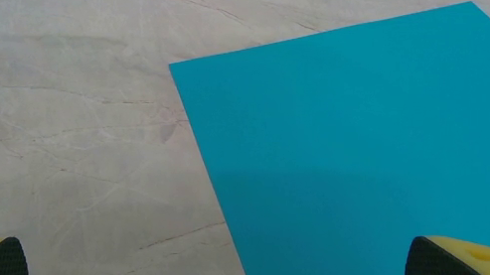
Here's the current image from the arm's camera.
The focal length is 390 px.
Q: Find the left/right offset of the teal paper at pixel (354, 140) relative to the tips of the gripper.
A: The lateral shift required before the jaws line up with the teal paper at pixel (354, 140) is 0.066 m right.
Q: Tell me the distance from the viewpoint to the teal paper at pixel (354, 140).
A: From the viewpoint of this photo, the teal paper at pixel (354, 140) is 0.181 m away.
